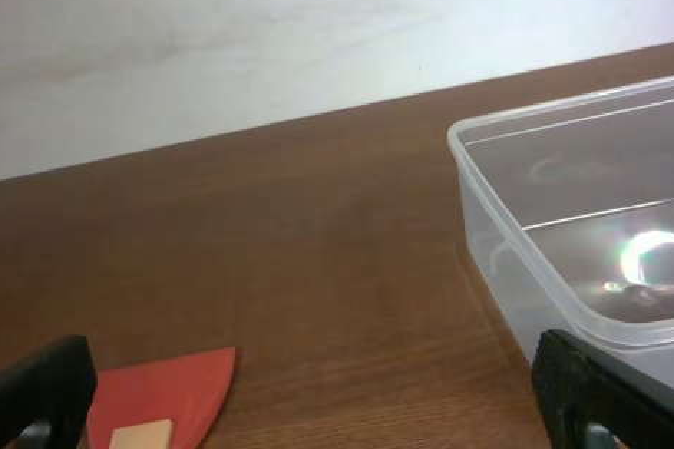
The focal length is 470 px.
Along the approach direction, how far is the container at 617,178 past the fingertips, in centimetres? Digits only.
23.7

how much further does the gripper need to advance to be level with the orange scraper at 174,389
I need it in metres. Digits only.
0.132

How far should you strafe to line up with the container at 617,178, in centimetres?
right by 21.9

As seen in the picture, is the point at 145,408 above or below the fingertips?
below

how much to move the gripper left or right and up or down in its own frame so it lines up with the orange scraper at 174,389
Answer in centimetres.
left by 8.8, then down by 16.2

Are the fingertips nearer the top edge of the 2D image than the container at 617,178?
no

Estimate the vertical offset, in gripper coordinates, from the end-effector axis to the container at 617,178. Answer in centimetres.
down by 6.7

